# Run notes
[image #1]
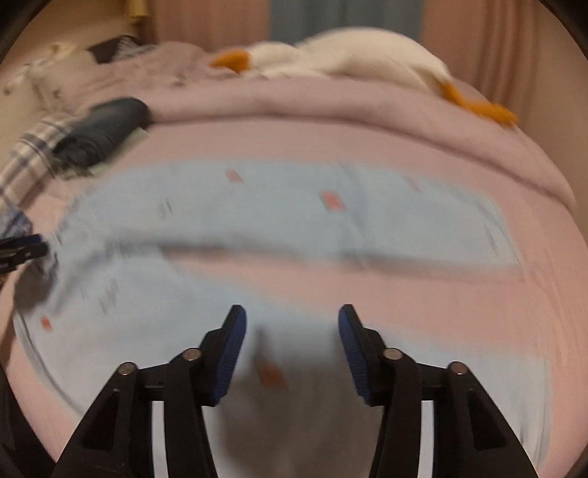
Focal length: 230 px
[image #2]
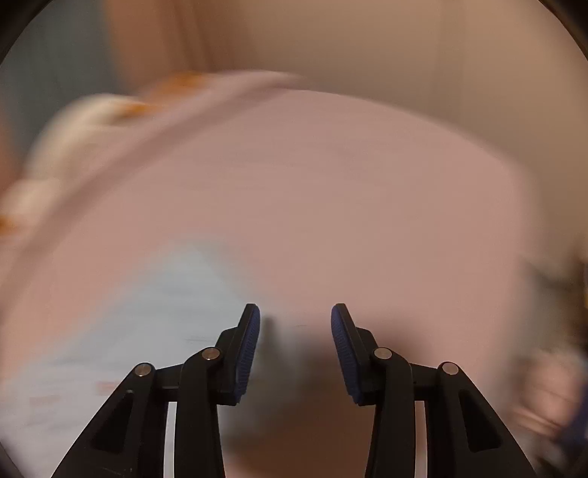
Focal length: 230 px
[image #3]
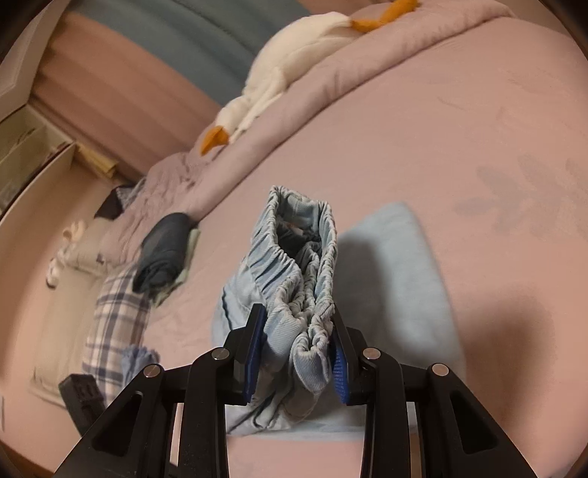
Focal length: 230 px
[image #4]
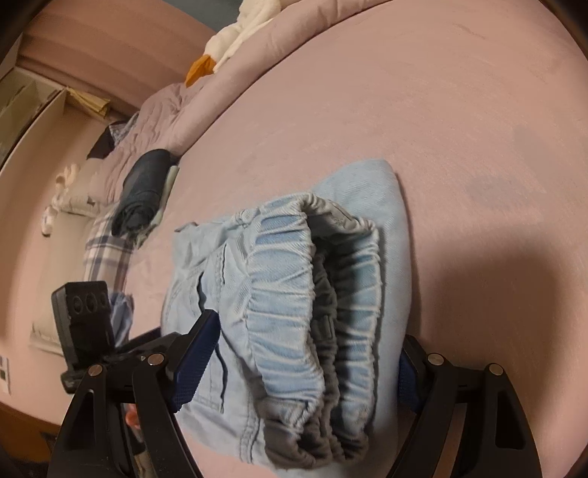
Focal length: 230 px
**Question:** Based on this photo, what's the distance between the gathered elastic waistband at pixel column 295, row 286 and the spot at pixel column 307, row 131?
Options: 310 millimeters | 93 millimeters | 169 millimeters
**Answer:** 169 millimeters

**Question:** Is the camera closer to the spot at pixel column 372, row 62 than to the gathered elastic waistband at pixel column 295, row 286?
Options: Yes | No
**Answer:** No

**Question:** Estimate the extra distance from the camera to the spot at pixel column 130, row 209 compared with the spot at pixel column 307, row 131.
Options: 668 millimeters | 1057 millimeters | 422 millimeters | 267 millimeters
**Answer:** 267 millimeters

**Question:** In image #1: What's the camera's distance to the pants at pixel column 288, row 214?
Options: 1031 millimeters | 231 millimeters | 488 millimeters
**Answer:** 231 millimeters

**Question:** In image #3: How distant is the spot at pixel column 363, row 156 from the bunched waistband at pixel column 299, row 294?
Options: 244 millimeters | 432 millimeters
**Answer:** 244 millimeters

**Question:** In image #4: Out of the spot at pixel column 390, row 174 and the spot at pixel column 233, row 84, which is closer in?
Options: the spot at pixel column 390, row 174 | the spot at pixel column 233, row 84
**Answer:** the spot at pixel column 390, row 174

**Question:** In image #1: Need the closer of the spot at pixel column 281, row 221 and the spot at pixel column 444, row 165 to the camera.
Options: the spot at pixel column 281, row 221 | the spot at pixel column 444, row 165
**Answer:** the spot at pixel column 281, row 221

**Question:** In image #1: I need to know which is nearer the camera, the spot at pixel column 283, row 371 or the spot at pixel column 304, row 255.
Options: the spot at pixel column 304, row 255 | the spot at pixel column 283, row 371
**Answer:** the spot at pixel column 283, row 371

